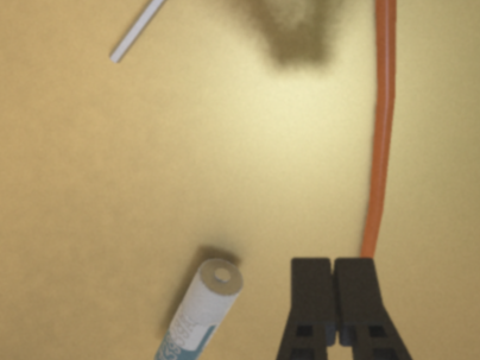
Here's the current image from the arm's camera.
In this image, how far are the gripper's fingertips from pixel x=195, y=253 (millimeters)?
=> 90 millimetres.
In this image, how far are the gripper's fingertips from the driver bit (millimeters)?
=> 79 millimetres.
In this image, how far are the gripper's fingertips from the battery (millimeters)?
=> 91 millimetres.
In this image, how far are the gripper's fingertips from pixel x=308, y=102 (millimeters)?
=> 59 millimetres.
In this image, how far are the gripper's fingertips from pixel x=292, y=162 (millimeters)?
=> 60 millimetres.
